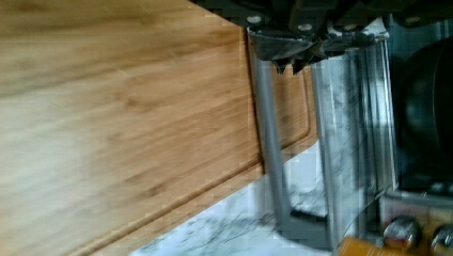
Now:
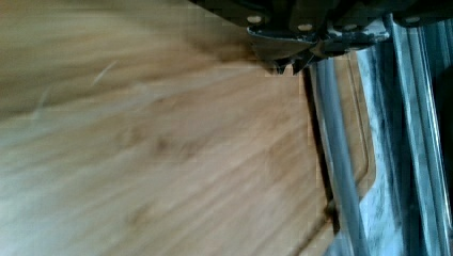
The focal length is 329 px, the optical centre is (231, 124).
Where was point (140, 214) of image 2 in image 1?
[116, 136]
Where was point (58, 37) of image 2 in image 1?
[76, 47]
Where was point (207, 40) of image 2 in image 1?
[166, 42]
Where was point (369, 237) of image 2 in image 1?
[314, 186]
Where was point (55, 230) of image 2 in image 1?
[72, 137]
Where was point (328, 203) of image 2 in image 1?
[260, 151]
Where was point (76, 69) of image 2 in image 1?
[84, 62]
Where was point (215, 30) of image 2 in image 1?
[172, 36]
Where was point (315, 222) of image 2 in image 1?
[246, 163]
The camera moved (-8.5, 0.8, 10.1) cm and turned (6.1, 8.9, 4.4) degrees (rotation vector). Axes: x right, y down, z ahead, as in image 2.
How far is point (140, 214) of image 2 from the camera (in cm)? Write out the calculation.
Match in image 1: (116, 136)
Lens distortion: small
Without the rotation = (116, 136) rotated by (-6.1, -8.9, -4.4) degrees = (56, 185)
Shift in x = 56 - 140 = -84 px
Pixels from centre = 56 - 231 = -175 px
Depth = (focal length * move right - pixels from centre * move ahead) / shift = (329 * (-8.5) - (-175) * 10.1) / (-84) = (-2796.5 - (-1767.5)) / (-84) = -1029 / (-84) = 12.2 cm
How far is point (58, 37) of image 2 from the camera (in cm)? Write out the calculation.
Match in image 1: (76, 47)
Lens distortion: small
Without the rotation = (76, 47) rotated by (-6.1, -8.9, -4.4) degrees = (7, 93)
Shift in y = 93 - 37 = 56 px
Pixels from centre = 93 - 124 = -31 px
Depth = (focal length * move down - pixels from centre * move ahead) / shift = (329 * 0.8 - (-31) * 10.1) / 56 = (263.2 - (-313.1)) / 56 = 576.3 / 56 = 10.3 cm
